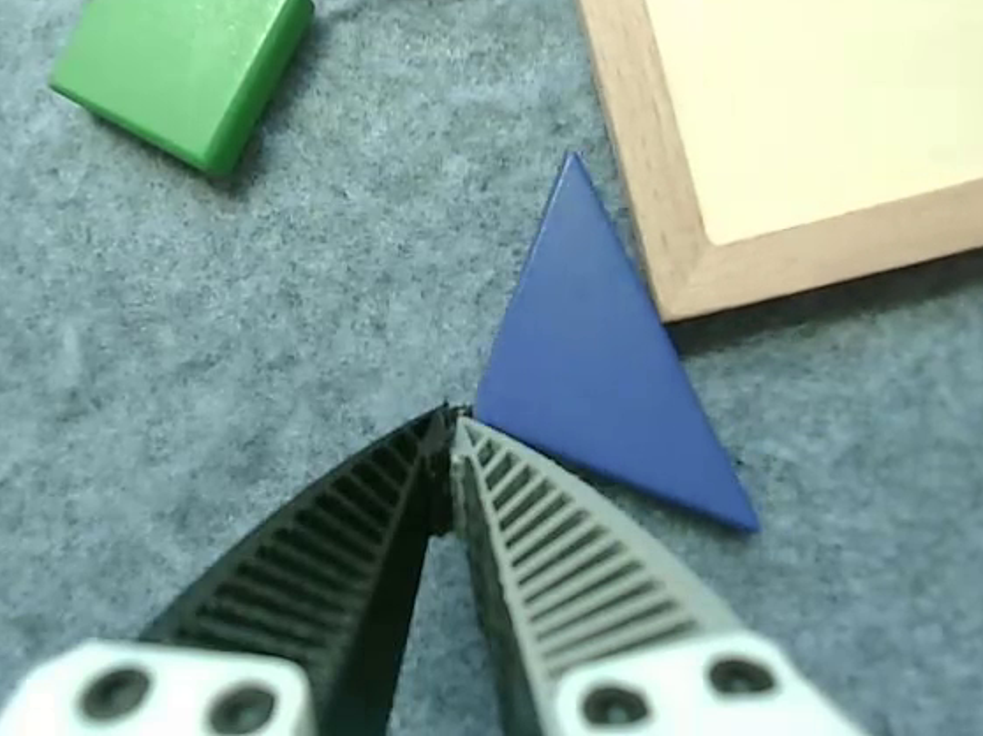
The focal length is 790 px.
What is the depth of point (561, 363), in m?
0.124
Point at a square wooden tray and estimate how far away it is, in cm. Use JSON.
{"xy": [820, 58], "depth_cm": 12.8}
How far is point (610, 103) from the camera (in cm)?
12.7
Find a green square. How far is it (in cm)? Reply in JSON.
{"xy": [185, 39], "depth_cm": 13.6}
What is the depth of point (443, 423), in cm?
12.6
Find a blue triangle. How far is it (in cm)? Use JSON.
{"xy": [585, 382], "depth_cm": 12.4}
